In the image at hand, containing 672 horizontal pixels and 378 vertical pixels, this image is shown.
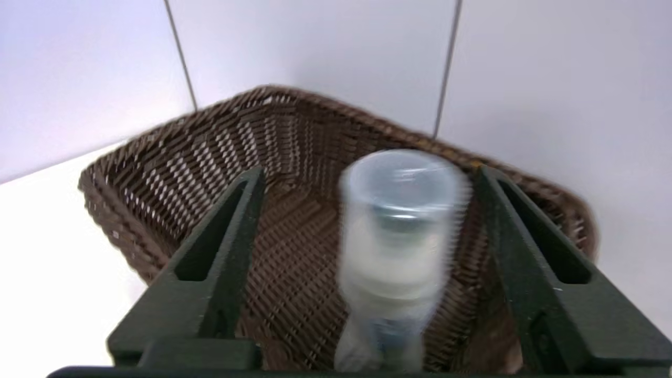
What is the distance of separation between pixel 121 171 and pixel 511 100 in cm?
29.7

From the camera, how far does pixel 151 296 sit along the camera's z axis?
0.074 meters

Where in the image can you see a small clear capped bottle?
(399, 231)

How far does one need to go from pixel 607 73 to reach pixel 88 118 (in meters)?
0.539

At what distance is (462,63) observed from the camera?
233 mm

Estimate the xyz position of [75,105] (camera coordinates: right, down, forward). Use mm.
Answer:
(-329, -111, 424)

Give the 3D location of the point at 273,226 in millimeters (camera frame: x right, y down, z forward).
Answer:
(-69, 35, 364)

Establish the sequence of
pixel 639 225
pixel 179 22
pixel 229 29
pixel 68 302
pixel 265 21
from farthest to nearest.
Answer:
pixel 179 22
pixel 229 29
pixel 265 21
pixel 68 302
pixel 639 225

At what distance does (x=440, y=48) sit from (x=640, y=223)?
6.61 inches

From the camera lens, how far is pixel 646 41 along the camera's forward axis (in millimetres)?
165

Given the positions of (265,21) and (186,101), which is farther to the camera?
(186,101)

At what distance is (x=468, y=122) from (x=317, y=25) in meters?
0.165

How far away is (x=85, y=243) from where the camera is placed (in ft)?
1.116

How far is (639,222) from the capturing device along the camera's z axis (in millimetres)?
201

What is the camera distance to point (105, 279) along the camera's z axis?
30.5cm

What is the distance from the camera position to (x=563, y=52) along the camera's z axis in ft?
0.624

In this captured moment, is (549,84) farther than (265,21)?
No

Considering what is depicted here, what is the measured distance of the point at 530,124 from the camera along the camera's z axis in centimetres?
22.0
